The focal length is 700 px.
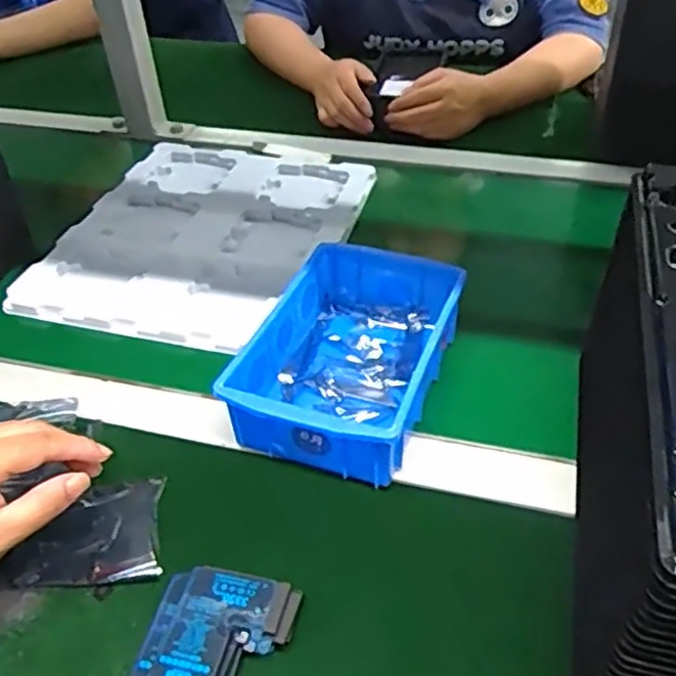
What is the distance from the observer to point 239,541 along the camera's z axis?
464 millimetres

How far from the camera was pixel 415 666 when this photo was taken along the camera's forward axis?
0.399 metres

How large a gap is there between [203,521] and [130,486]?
0.062 metres

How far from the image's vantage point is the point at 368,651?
1.329ft

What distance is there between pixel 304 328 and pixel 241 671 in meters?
0.280

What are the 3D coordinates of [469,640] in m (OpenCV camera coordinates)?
(0.077, 0.176, 0.408)

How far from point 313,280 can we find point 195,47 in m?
0.716

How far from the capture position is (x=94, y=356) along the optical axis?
0.642 meters

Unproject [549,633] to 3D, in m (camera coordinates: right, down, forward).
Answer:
(0.124, 0.174, 0.411)

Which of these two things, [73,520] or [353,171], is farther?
[353,171]

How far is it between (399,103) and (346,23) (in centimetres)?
30.4

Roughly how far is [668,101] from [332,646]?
685mm

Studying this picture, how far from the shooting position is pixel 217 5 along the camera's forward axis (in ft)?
5.290

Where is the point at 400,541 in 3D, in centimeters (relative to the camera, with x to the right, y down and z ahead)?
(4.0, 13.1, 45.2)

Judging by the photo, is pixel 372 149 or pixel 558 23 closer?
pixel 372 149

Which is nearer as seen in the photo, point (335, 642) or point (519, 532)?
point (335, 642)

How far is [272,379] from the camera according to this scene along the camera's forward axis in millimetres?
559

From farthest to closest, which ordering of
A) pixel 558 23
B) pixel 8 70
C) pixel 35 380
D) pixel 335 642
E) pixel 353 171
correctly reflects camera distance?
1. pixel 8 70
2. pixel 558 23
3. pixel 353 171
4. pixel 35 380
5. pixel 335 642

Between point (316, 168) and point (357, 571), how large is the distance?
0.518 metres

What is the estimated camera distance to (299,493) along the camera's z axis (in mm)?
486

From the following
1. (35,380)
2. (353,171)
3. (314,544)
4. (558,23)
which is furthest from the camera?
(558,23)

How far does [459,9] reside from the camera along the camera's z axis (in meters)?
1.033

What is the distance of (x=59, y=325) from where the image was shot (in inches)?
26.20
